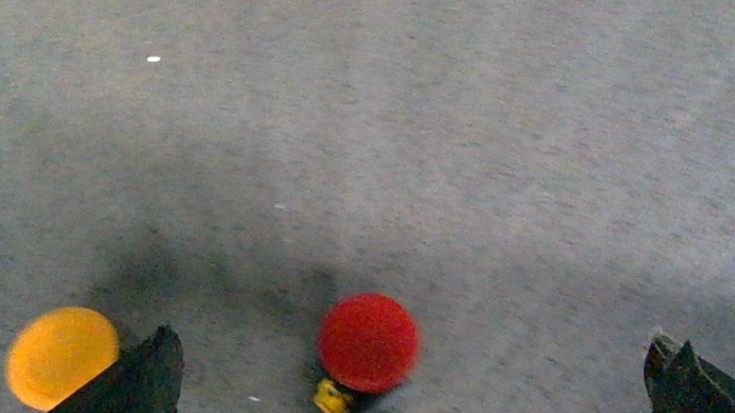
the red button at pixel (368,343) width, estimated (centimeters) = 4
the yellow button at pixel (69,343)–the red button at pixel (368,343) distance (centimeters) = 11
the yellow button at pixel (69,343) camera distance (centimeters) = 21
